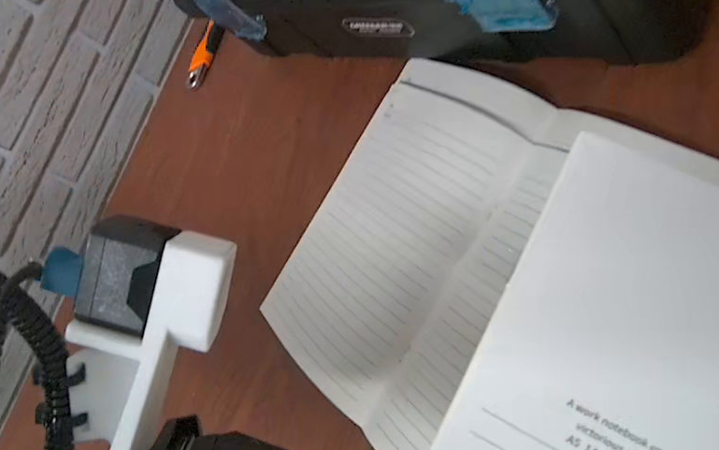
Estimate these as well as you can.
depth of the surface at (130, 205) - 68.1 cm
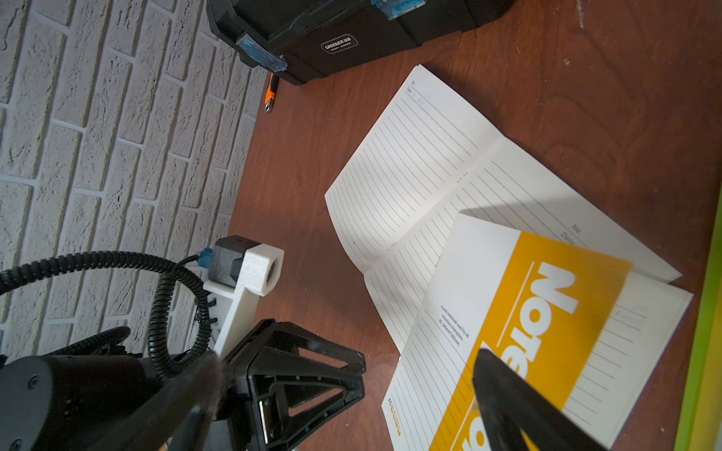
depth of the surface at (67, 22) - 45.3 cm
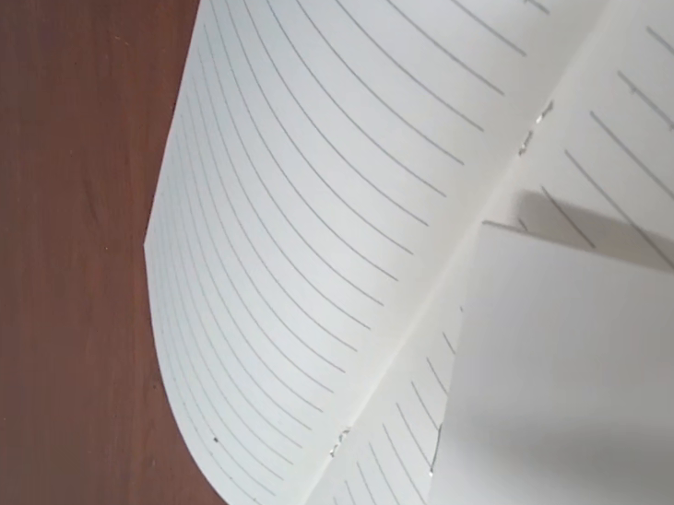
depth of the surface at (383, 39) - 14.7 cm
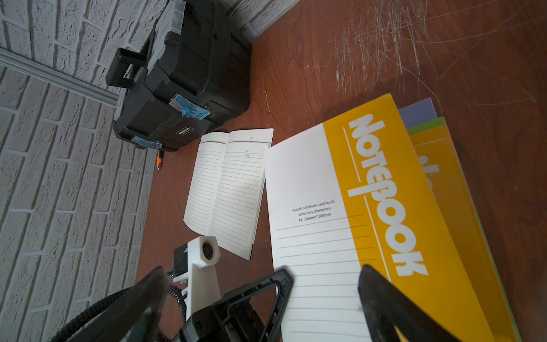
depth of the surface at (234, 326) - 17.9 cm
